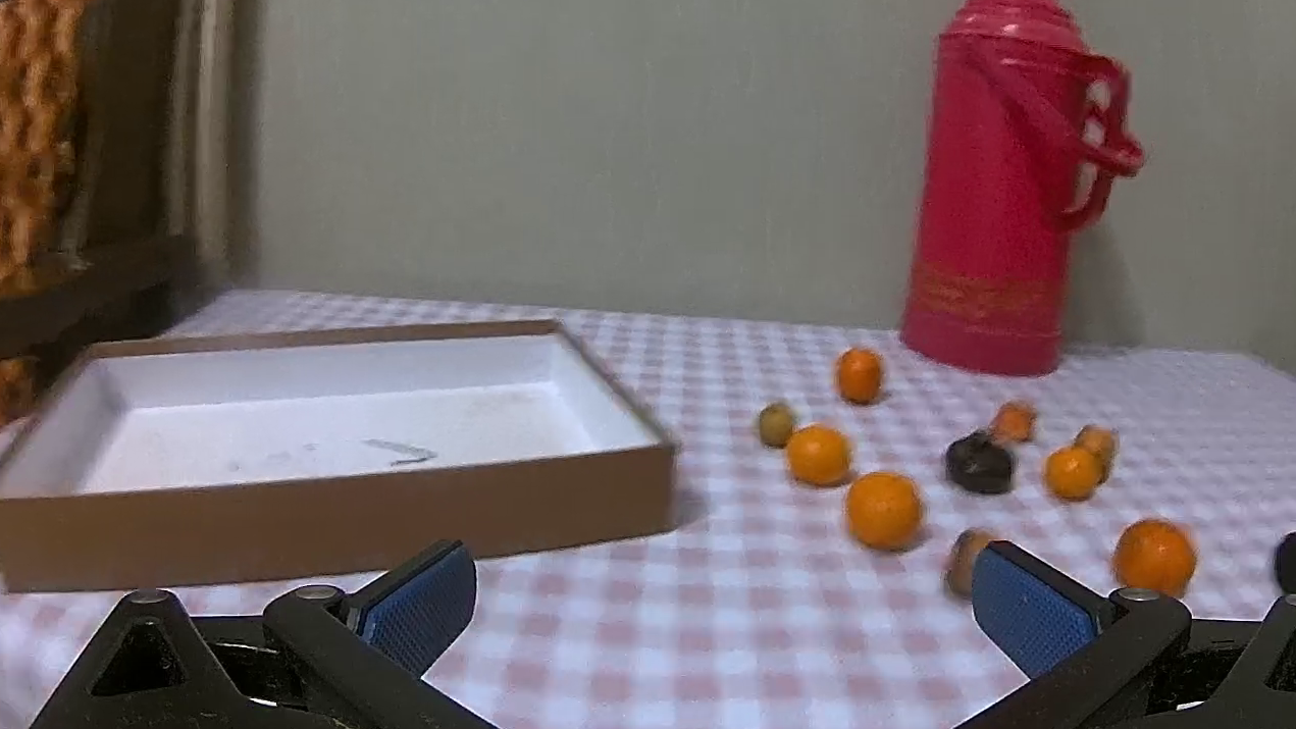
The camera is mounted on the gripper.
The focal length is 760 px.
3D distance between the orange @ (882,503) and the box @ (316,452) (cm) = 29
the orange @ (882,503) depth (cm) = 34
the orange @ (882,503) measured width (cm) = 4
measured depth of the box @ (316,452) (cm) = 37
